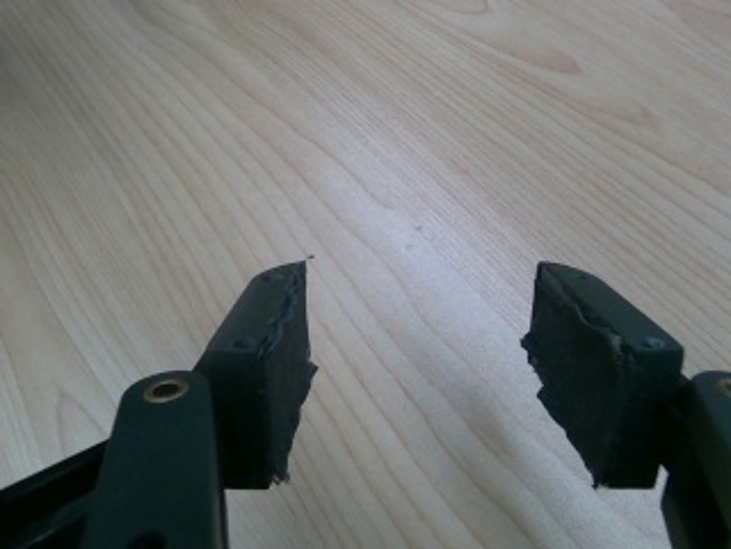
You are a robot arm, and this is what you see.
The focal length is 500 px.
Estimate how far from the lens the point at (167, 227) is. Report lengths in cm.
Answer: 19.1 cm.
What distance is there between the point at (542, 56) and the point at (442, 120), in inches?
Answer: 2.0 in.
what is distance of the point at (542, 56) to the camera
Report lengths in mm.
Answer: 197 mm.
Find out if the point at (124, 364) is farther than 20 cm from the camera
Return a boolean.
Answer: False
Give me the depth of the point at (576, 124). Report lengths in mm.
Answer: 182 mm.
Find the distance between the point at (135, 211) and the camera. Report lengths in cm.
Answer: 19.7 cm.
